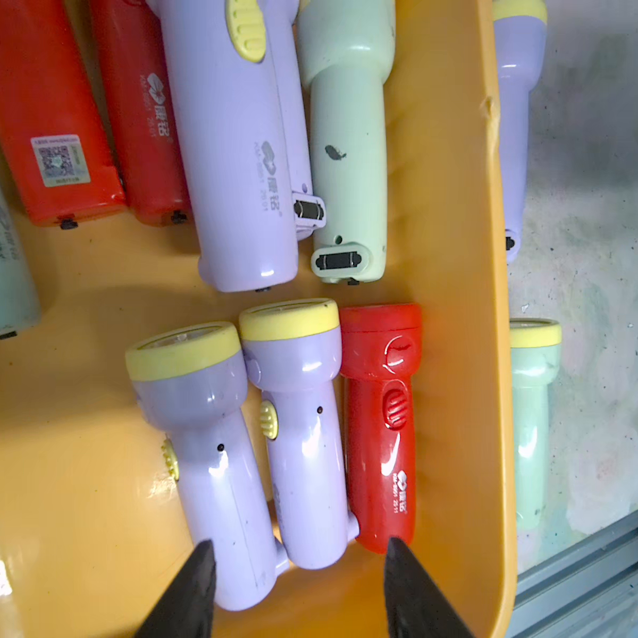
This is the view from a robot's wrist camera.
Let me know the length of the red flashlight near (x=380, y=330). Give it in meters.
0.117 m
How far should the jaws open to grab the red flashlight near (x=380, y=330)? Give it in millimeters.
32 mm
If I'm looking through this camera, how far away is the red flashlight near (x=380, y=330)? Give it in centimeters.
16.3 cm
